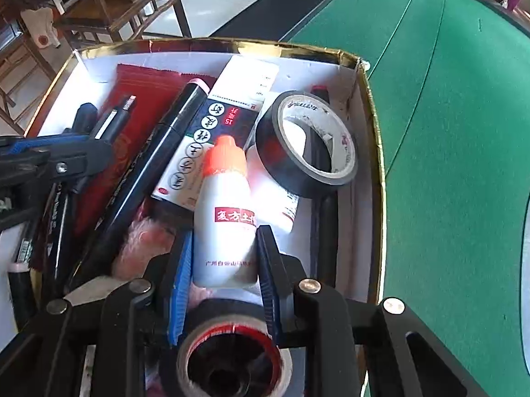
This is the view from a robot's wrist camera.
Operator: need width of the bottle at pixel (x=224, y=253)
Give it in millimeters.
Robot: 25 millimeters
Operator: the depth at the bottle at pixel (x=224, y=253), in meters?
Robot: 0.104 meters
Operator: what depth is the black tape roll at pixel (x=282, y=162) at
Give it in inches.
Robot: 5.2 inches
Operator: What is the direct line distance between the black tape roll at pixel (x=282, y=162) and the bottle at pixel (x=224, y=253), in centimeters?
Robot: 5.2 centimeters
